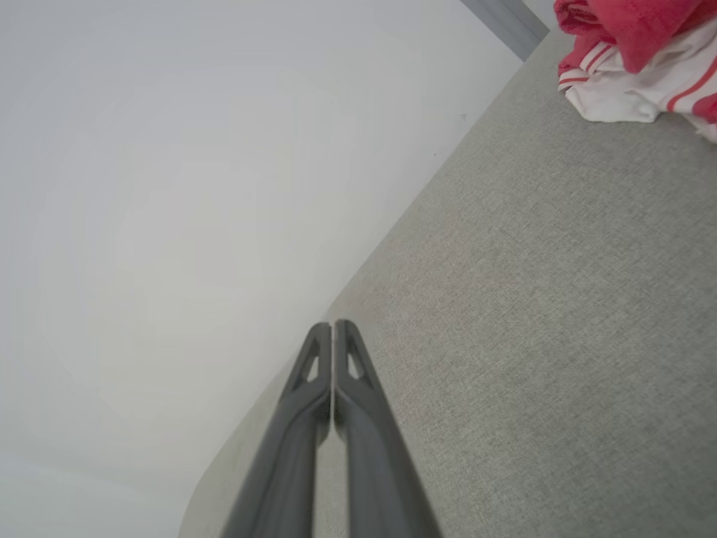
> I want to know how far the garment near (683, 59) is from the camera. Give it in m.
0.194
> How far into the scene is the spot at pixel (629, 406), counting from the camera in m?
0.158
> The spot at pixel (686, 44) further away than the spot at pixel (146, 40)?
No
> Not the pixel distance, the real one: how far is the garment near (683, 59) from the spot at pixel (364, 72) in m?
0.398
